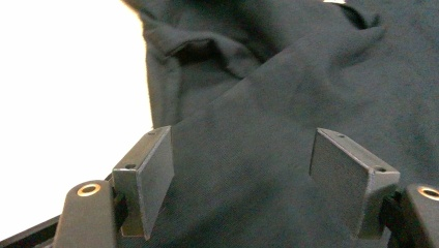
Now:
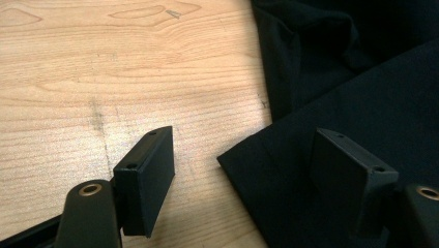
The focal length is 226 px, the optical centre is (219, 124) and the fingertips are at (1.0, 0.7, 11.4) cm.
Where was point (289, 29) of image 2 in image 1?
[163, 54]
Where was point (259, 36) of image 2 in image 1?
[146, 63]
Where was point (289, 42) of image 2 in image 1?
[166, 66]
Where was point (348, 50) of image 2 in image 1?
[232, 61]
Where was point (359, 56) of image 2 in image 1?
[247, 64]
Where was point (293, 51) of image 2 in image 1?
[171, 73]
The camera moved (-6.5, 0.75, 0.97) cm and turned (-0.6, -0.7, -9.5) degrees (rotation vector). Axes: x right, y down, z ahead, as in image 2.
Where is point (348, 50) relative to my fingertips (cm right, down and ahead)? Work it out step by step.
Match in image 1: (232, 61)
Lens distortion: small
Without the rotation = (232, 61) rotated by (0.6, 0.7, 9.5) degrees = (245, 62)
Parallax in x = 245 - 348 = -103 px
Pixels from centre = 245 - 219 = 26 px
Depth = (focal length * move right - pixels from centre * move ahead) / parallax = (226 * (-6.5) - 26 * 0.97) / (-103) = (-1469 - 25.22) / (-103) = -1494.22 / (-103) = 14.5 cm
Right of the camera = (x - centre x) * depth / focal length = (348 - 219) * 14.5 / 226 = 8.3 cm
Down from the camera = (y - centre y) * depth / focal length = (50 - 124) * 14.5 / 226 = -4.7 cm
From the fingertips = (right, down, depth) - fingertips = (8.3, -4.7, 14.5) - (1.0, 0.7, 11.4) = (7.3, -5.4, 3.1) cm
Between the fingers? no
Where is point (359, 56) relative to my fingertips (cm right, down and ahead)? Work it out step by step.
Match in image 1: (247, 64)
Lens distortion: small
Without the rotation = (247, 64) rotated by (0.6, 0.7, 9.5) degrees = (260, 67)
Parallax in x = 260 - 359 = -99 px
Pixels from centre = 260 - 219 = 41 px
Depth = (focal length * move right - pixels from centre * move ahead) / parallax = (226 * (-6.5) - 41 * 0.97) / (-99) = (-1469 - 39.77) / (-99) = -1508.77 / (-99) = 15.2 cm
Right of the camera: about 9.5 cm
Down from the camera: about -4.7 cm
From the fingertips = (right, down, depth) - fingertips = (9.5, -4.7, 15.2) - (1.0, 0.7, 11.4) = (8.5, -5.4, 3.8) cm
Between the fingers? no
